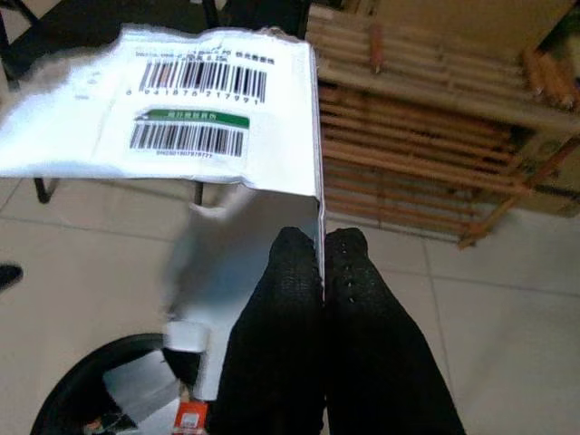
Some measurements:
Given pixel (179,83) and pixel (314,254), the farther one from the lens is pixel (179,83).
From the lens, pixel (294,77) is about 12.6 centimetres away.
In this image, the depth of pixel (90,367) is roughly 51.5 centimetres.
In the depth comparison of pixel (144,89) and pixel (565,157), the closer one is pixel (144,89).
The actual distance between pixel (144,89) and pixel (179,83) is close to 1.1 centimetres.
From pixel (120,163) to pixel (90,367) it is 53.4 centimetres.
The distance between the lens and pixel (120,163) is 9.6 centimetres.
